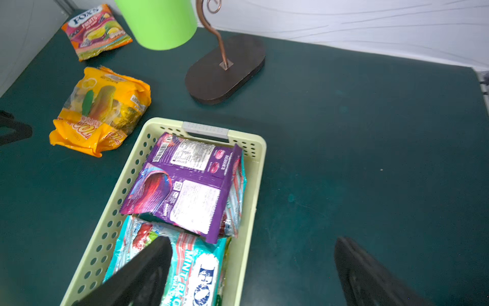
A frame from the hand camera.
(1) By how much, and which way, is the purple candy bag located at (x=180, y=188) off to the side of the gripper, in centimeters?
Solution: 10.8 to the left
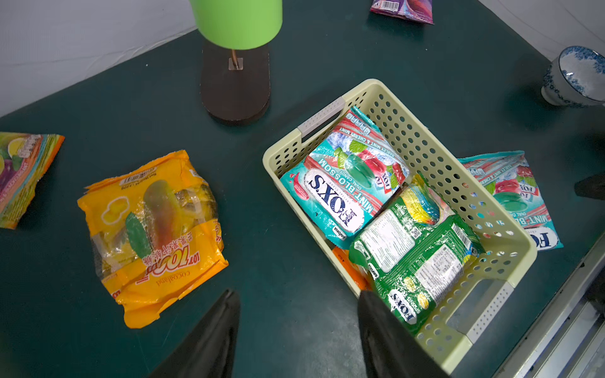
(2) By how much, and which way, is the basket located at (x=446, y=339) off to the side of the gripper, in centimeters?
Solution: 16.0 to the right
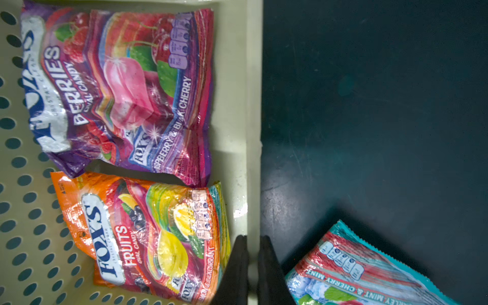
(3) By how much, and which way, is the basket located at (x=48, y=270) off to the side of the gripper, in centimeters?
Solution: 19.2 to the left
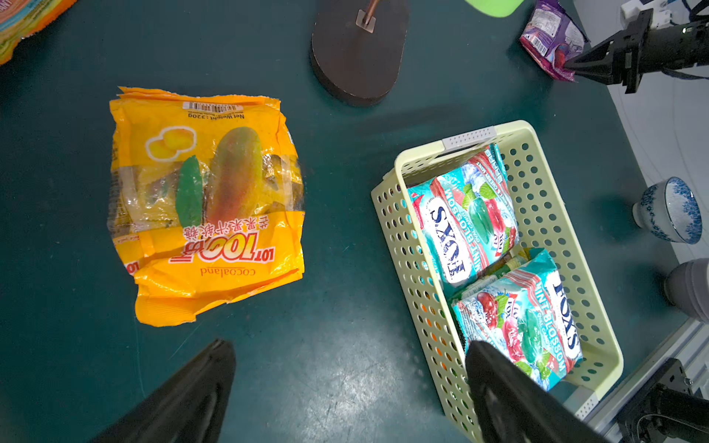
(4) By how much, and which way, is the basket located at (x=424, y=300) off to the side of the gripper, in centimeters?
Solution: 7.6 to the right
